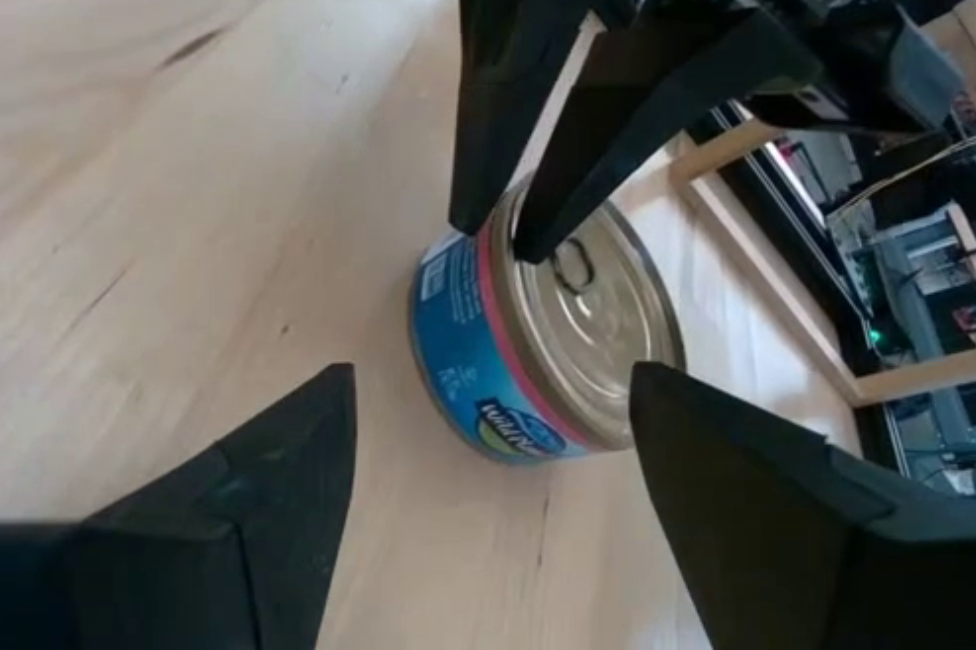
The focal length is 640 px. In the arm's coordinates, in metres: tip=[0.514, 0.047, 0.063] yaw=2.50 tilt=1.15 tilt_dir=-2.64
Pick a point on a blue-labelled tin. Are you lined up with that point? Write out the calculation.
Blue-labelled tin: at (548, 350)
Going straight down, the gripper lands at: (291, 488)
Gap right in the picture ≈ 0.041 m
Gap up in the picture ≈ 0.033 m
Picture right, in the arm's axes = (cos(yaw), sin(yaw)) = (cos(2.50), sin(2.50)) = (-0.801, 0.598)
Picture up, in the arm's axes = (-sin(yaw), cos(yaw)) = (-0.598, -0.801)
Move = gap right * picture right + gap up * picture up = 0.041 * (-0.801, 0.598) + 0.033 * (-0.598, -0.801) = (-0.053, -0.002) m
Goal = tip + move = (0.514, 0.047) + (-0.053, -0.002) = (0.461, 0.045) m
Distance to move = sqrt((-0.053)^2 + (-0.002)^2) = 0.053 m
Lined up (within 0.02 m)? 0.053 >= 0.02, so no
